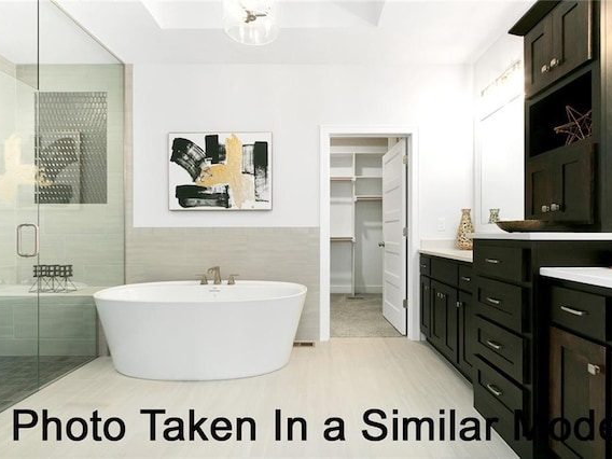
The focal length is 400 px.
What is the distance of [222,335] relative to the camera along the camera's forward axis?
2.82m

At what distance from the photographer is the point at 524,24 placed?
2307mm

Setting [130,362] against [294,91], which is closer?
[130,362]

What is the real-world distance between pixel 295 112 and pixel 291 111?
42mm

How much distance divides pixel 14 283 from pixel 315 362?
7.11ft

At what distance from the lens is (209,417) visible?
90.0 inches

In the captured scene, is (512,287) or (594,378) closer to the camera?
(594,378)

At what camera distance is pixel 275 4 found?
2.35 m

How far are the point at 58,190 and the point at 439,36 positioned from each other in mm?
3193

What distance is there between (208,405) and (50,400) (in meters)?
1.05

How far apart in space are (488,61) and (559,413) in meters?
2.94

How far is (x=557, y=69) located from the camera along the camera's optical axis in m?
2.06

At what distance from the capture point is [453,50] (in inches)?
136

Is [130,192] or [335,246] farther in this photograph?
[335,246]

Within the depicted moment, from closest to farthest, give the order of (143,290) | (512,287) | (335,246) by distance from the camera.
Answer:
(512,287)
(143,290)
(335,246)

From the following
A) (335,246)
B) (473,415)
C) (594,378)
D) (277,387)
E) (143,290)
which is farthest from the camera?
(335,246)

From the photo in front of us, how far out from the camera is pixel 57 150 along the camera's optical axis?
2.96m

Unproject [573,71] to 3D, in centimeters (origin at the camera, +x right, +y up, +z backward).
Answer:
(134, 79, -195)

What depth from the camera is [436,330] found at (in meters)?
3.30

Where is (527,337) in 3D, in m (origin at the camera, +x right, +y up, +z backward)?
(0.98, -0.48, -1.74)

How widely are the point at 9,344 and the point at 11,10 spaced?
6.88 feet

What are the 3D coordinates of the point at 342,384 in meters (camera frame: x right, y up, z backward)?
(0.25, -1.09, -2.78)

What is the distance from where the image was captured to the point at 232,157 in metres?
3.77
